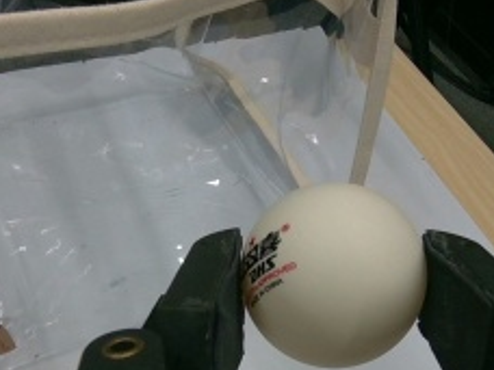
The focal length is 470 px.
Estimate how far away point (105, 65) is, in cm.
41.6
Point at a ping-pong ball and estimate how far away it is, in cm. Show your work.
Location: (334, 256)
Endpoints: (243, 275), (425, 275)
Size in pixels = 425 - 243 = 182 px
Real size ≈ 3.4 cm
Distance = focal length × real size / size in pixels = 470 × 3.4 / 182 = 8.8 cm
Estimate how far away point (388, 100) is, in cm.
49.1
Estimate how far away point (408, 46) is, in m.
1.491
